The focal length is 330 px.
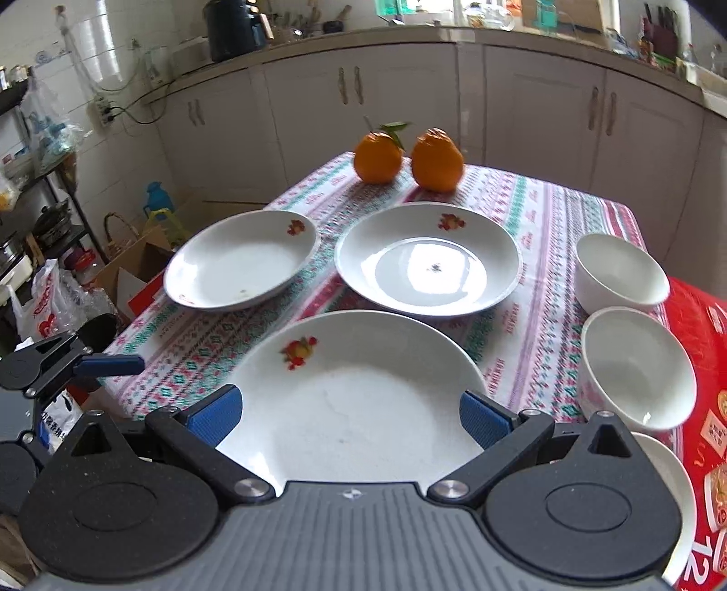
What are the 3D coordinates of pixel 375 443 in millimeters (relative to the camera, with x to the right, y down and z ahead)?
(15, 88, 214)

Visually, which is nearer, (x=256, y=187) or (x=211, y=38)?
(x=211, y=38)

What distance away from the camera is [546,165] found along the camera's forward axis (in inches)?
34.94

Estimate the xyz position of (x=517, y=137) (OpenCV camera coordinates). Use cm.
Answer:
(52.1, -55.3, 87.4)

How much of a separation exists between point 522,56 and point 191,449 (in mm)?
1120

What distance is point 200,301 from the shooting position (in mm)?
339

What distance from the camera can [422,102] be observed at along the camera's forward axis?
0.939 metres

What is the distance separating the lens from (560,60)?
62.5 centimetres

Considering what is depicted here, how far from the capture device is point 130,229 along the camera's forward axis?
4.238ft

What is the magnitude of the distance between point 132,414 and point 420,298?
0.289 metres

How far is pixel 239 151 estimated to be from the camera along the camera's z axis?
1396 mm

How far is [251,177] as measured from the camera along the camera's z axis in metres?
1.489

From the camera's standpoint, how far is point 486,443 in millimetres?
103

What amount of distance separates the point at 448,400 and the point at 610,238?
256mm

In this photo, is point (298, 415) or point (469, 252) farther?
point (469, 252)

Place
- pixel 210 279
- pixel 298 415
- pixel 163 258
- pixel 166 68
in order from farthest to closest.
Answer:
1. pixel 166 68
2. pixel 163 258
3. pixel 210 279
4. pixel 298 415

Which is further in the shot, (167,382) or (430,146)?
(430,146)

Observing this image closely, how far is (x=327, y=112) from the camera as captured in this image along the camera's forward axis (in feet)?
3.607

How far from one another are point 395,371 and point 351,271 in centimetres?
11.3

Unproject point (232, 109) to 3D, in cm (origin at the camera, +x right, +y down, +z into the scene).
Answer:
(-52.6, -89.5, 123.5)

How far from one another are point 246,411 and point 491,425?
6.98 inches

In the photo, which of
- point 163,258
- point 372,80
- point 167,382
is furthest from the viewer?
point 163,258

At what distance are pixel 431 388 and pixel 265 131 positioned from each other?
4.560ft
